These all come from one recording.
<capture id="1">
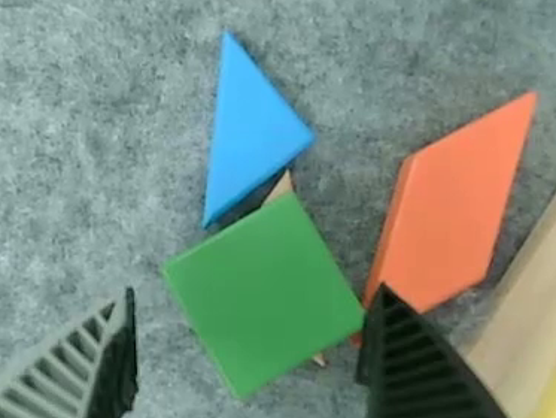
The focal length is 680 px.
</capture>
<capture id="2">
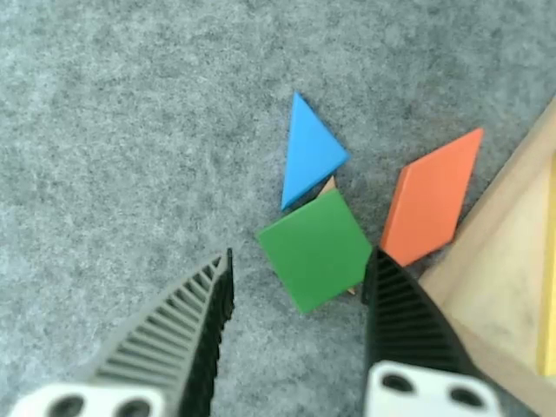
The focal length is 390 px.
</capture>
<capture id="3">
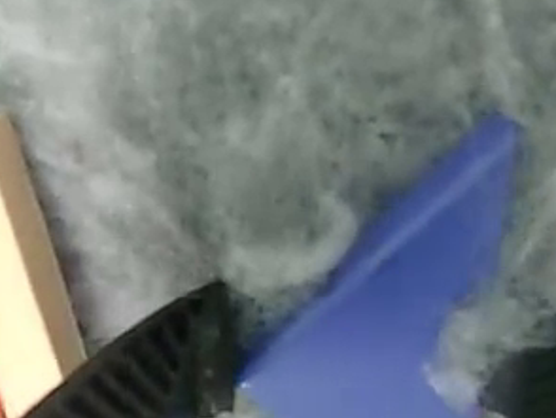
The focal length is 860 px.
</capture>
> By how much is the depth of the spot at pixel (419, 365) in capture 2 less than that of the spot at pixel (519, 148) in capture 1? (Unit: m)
0.075 metres
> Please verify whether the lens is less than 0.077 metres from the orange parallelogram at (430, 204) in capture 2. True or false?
false
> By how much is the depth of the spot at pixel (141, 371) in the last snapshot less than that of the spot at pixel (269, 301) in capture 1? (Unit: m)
0.036 metres
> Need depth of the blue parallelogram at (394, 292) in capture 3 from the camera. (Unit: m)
~0.110 metres
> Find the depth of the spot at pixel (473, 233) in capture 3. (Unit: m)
~0.107 metres
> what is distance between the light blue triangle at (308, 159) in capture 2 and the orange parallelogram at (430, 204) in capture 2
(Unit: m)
~0.047 metres
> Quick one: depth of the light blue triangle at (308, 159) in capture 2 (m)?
~0.140 metres
